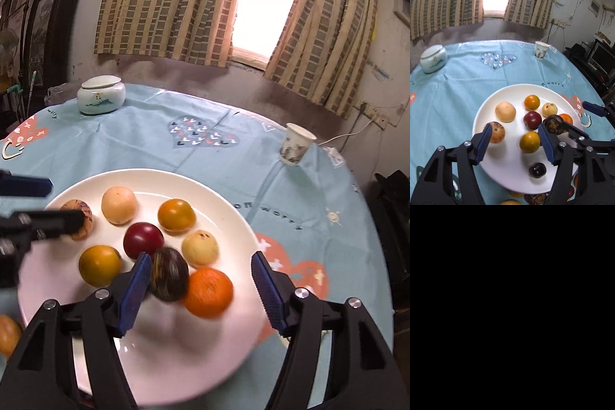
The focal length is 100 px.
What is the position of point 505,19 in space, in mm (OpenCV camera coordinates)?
(-71, -740, 622)

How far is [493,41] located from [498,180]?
0.62 metres

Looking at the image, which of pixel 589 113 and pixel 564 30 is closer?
pixel 589 113

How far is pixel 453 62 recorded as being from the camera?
0.34 meters

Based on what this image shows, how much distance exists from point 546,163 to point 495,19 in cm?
110.7

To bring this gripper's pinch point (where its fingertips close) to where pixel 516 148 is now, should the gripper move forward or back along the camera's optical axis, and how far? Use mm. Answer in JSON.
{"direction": "forward", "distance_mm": 51}

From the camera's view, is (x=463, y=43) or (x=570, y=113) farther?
(x=463, y=43)

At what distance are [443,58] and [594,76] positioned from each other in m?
1.26

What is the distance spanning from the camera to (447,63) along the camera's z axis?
329 mm

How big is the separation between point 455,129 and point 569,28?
58.44 inches

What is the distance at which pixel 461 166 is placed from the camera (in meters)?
0.05

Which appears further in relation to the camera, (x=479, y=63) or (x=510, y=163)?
(x=479, y=63)

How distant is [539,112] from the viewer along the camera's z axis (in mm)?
241

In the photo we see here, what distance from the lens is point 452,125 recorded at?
0.623 ft

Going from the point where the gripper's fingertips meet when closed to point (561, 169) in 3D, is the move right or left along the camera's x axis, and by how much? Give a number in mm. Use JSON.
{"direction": "right", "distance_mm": 29}

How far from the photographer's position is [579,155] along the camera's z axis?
61 millimetres

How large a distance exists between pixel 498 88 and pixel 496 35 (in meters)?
0.88

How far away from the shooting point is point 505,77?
31.6 centimetres

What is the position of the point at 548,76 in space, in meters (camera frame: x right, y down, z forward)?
(0.142, -0.102, 0.356)

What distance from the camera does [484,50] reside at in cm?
41.8

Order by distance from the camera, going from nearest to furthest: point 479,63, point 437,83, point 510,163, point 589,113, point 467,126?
1. point 510,163
2. point 467,126
3. point 437,83
4. point 589,113
5. point 479,63

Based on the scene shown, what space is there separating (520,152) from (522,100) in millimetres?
130

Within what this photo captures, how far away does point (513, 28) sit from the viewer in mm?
811

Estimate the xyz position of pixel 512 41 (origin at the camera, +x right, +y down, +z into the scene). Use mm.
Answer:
(-3, -387, 525)

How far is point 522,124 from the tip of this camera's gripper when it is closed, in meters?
0.09

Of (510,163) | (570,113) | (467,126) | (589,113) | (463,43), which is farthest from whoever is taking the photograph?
(463,43)

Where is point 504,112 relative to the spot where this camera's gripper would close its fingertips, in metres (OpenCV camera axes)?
(-0.020, -0.012, 0.066)
